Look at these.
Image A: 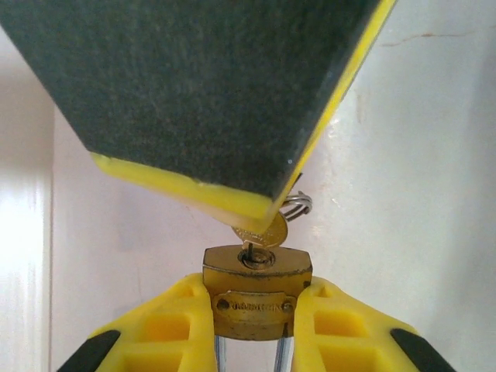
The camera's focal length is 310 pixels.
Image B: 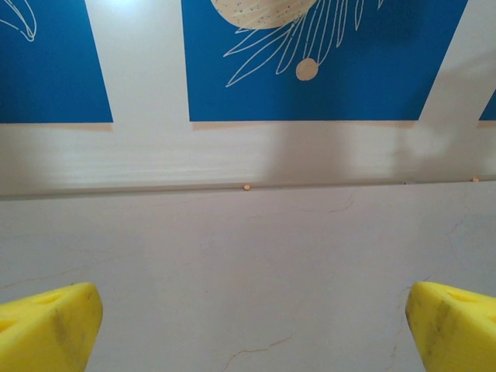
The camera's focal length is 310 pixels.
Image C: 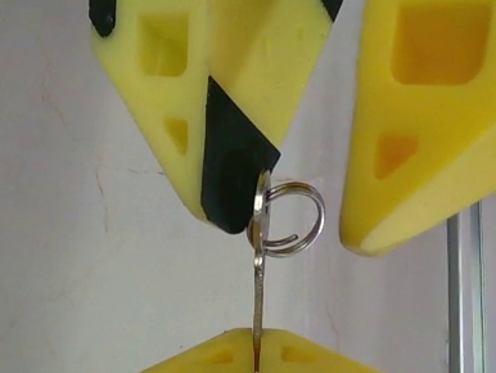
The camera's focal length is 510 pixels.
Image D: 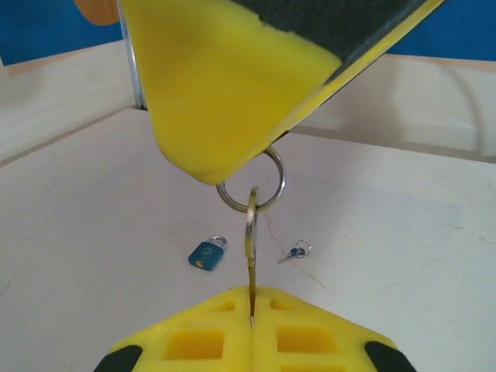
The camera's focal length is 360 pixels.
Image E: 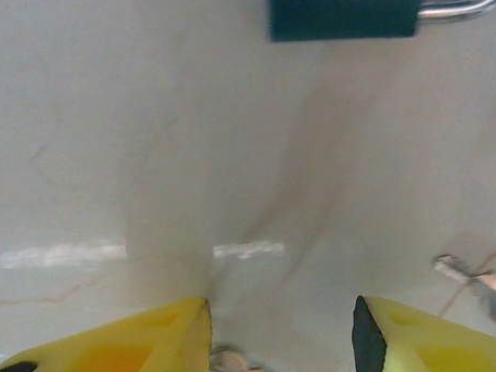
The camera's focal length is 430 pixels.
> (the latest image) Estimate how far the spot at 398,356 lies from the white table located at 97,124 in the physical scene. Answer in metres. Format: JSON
{"estimate_m": 0.067}
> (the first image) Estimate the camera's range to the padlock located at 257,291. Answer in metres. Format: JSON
{"estimate_m": 0.078}
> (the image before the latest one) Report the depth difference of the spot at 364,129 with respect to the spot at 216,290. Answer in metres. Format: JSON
{"estimate_m": 0.313}
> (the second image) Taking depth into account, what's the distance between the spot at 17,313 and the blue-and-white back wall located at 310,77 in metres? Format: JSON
{"estimate_m": 0.488}
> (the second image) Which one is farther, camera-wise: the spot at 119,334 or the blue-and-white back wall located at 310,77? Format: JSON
{"estimate": "blue-and-white back wall located at 310,77"}
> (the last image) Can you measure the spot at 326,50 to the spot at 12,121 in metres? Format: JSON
{"estimate_m": 0.060}
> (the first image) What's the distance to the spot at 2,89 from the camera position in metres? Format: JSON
{"estimate_m": 0.430}
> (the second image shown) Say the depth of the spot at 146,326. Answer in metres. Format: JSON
{"estimate_m": 0.360}
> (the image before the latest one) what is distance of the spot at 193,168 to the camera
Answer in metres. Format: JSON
{"estimate_m": 0.070}
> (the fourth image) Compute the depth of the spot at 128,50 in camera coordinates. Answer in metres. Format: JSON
{"estimate_m": 0.717}
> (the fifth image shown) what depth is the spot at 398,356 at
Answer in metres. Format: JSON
{"estimate_m": 0.066}
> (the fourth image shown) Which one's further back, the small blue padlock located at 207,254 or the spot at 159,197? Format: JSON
{"estimate": "spot at 159,197"}
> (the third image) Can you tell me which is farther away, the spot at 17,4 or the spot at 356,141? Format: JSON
{"estimate": "spot at 17,4"}
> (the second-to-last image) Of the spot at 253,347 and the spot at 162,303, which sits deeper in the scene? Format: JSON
{"estimate": "spot at 162,303"}
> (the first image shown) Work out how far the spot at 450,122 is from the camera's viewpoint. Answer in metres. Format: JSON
{"estimate_m": 0.122}
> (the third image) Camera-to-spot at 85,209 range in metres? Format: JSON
{"estimate_m": 0.270}
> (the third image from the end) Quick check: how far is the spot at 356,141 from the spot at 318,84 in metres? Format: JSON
{"estimate_m": 0.279}
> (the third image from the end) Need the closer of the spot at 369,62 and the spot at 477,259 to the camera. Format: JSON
{"estimate": "spot at 369,62"}
